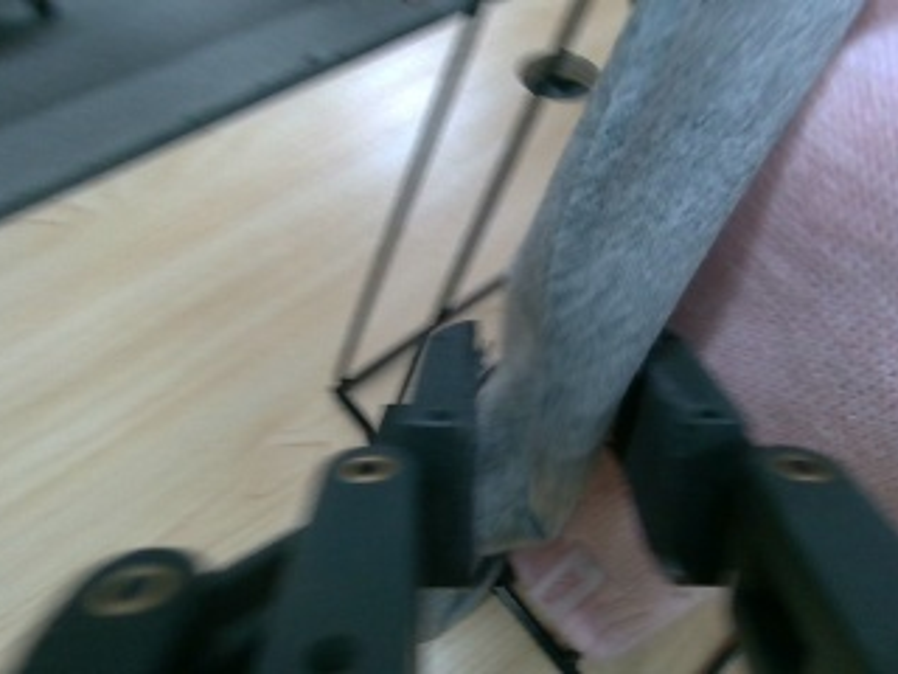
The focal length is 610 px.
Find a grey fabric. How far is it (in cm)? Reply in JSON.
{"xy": [714, 68], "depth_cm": 8.1}
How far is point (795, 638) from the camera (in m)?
0.06
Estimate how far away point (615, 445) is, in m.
0.10
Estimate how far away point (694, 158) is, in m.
0.08
